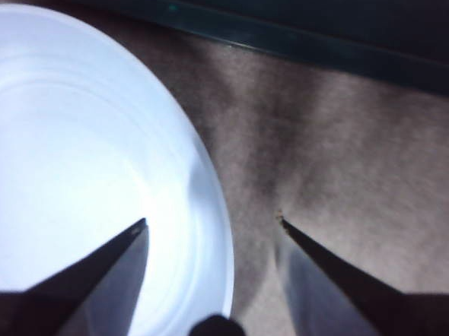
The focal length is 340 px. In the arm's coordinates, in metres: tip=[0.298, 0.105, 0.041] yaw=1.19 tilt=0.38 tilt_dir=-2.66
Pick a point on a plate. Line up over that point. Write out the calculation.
Plate: pixel (81, 148)
Spot straight below the gripper: (223, 232)
Error right in the picture ≈ -0.075 m
Error up in the picture ≈ 0.029 m
Picture right, in the arm's axes = (cos(yaw), sin(yaw)) = (cos(1.19), sin(1.19)) = (0.372, 0.928)
Picture up, in the arm's axes = (-sin(yaw), cos(yaw)) = (-0.928, 0.372)
Move = error right * picture right + error up * picture up = -0.075 * (0.372, 0.928) + 0.029 * (-0.928, 0.372) = (-0.055, -0.059) m
Target = tip + move = (0.298, 0.105) + (-0.055, -0.059) = (0.243, 0.046) m
Length of the move = sqrt((-0.055)^2 + (-0.059)^2) = 0.081 m
Already lined up (within 0.02 m)? 0.081 >= 0.02, so no
